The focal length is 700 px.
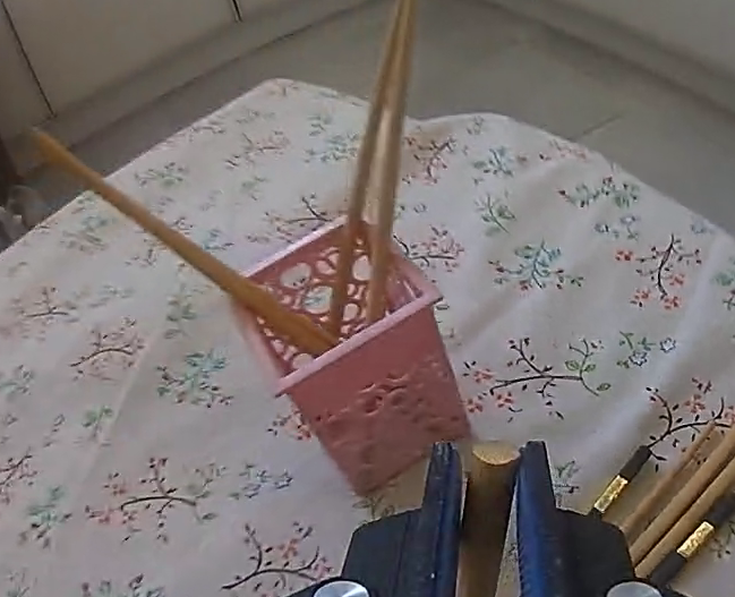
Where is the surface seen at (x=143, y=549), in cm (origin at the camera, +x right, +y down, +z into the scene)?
(-12.5, 13.3, 34.7)

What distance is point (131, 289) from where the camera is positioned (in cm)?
48.3

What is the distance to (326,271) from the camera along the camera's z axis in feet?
1.110

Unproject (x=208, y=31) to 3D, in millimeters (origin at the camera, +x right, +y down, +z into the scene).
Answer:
(-325, -514, 1276)

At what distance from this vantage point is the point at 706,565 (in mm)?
267

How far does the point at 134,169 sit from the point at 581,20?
82.2 centimetres

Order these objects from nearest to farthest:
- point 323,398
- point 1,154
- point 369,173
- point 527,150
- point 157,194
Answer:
point 323,398 → point 369,173 → point 527,150 → point 157,194 → point 1,154

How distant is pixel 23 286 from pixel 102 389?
0.158m

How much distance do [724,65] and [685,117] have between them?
11.1cm

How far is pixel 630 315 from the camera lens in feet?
1.223

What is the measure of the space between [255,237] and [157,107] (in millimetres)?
934

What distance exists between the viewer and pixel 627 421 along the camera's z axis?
330 millimetres

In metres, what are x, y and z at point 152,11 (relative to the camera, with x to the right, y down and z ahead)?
(-0.421, -0.526, 1.191)

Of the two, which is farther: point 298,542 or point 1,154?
point 1,154

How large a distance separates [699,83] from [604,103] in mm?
150

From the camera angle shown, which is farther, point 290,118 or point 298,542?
point 290,118

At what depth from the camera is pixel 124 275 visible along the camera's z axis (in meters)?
0.496

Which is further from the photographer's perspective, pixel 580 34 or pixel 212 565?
pixel 580 34

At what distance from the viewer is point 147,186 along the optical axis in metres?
0.569

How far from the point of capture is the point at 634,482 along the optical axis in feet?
1.004

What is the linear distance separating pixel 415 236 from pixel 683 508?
0.821ft

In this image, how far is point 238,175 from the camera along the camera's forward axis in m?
0.552

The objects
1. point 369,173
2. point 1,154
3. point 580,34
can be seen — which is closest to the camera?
point 369,173
